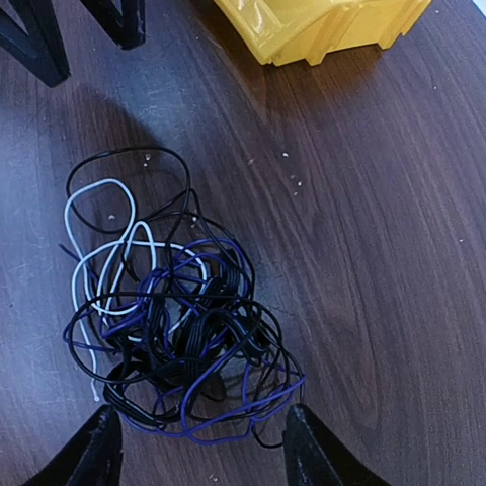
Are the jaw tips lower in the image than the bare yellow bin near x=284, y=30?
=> Yes.
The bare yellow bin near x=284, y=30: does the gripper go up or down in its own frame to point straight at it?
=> Up.
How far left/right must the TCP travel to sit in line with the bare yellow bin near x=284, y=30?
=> 5.3 cm to the right.
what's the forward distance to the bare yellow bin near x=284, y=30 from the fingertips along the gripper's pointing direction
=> Approx. 16.1 cm.
